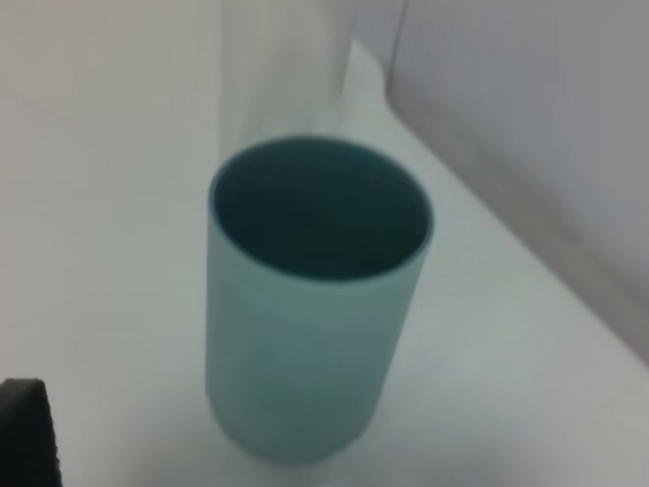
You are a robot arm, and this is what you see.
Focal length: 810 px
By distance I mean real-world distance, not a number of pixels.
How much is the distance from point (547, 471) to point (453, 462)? 3.4 centimeters
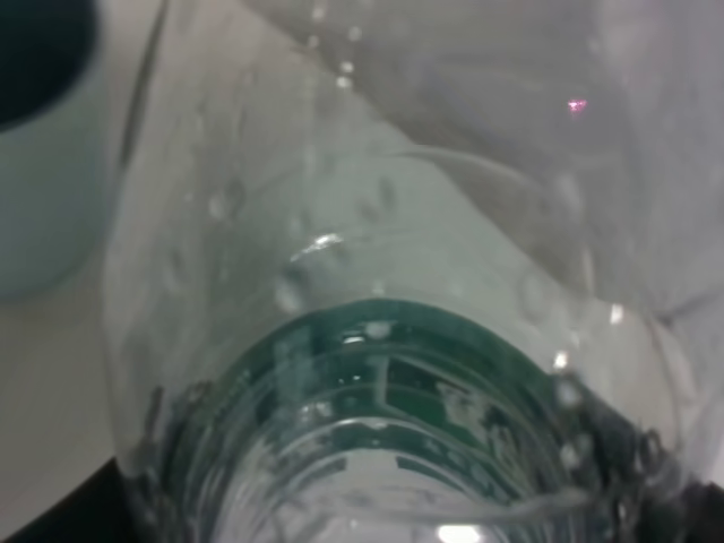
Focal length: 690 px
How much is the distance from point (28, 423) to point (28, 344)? 2.2 centimeters
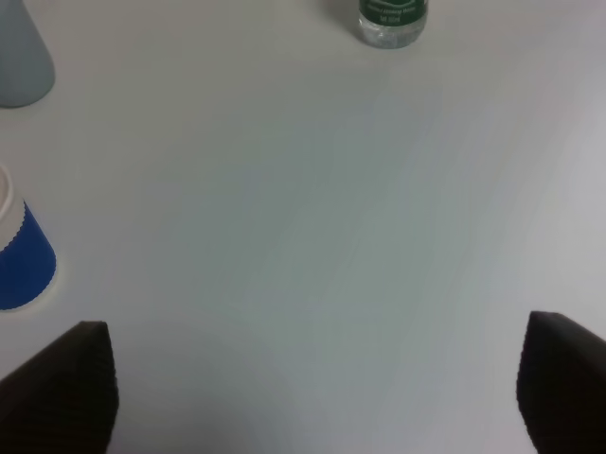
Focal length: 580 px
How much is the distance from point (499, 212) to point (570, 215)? 4.8 centimeters
